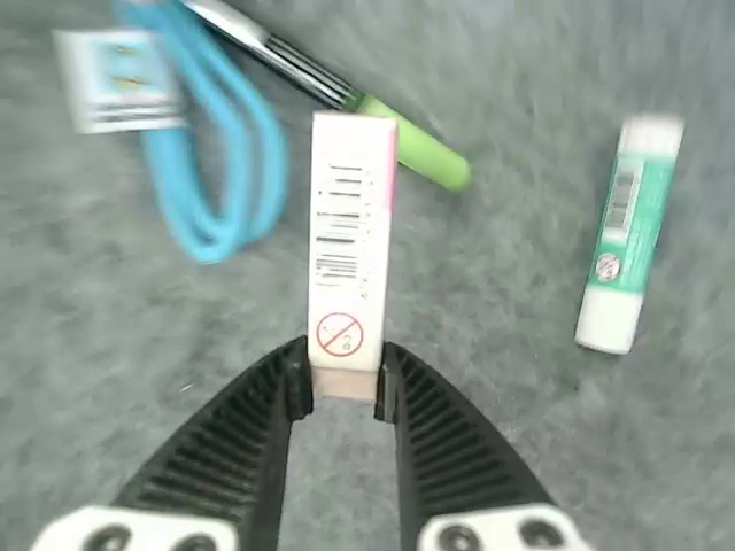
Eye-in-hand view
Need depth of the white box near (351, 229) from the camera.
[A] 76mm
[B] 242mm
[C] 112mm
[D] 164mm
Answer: [C]
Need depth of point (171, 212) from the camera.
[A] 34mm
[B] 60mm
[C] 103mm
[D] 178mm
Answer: [D]
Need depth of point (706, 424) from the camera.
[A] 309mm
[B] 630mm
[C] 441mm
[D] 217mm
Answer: [D]
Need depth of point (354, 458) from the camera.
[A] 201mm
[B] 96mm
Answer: [A]
